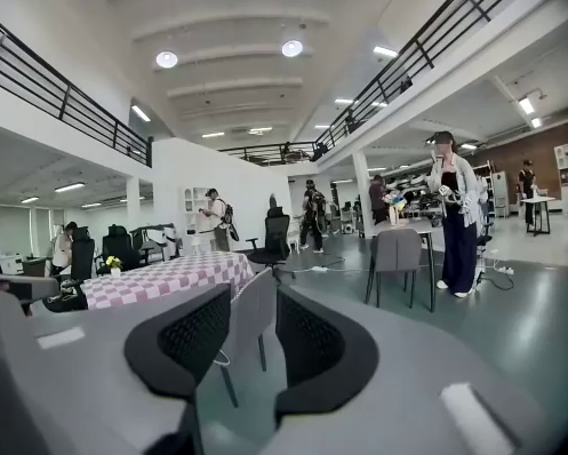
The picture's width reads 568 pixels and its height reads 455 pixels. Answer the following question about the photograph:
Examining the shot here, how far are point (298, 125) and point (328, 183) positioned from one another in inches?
94.08

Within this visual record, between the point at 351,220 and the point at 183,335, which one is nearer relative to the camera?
the point at 183,335

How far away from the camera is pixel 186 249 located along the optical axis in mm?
3319

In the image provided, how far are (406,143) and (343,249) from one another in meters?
2.64

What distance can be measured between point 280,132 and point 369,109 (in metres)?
3.70

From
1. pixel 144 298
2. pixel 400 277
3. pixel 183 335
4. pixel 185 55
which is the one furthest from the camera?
pixel 185 55

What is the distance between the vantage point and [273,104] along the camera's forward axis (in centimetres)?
479.1

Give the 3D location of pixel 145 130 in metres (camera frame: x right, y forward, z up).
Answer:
(-3.949, 3.450, 2.756)

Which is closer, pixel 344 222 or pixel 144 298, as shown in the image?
pixel 144 298

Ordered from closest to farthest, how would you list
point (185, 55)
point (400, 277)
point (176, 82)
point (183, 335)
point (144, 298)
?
1. point (183, 335)
2. point (144, 298)
3. point (400, 277)
4. point (185, 55)
5. point (176, 82)

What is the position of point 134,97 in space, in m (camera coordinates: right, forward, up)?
(-3.486, 2.384, 3.060)

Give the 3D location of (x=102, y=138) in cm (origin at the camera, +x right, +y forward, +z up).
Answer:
(-330.7, 179.6, 156.5)

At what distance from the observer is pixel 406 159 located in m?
3.90

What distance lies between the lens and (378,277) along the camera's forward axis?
157.9 centimetres

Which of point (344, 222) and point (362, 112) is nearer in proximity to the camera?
point (362, 112)

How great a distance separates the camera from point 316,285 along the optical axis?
2.26 m

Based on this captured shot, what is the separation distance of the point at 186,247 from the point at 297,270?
236.5 cm

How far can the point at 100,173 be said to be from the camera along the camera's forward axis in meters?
2.22

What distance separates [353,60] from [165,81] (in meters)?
4.95

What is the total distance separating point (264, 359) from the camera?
42.35 inches

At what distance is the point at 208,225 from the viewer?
346.5 centimetres

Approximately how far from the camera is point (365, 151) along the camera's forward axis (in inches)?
135.09

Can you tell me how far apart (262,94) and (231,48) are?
5.657 ft
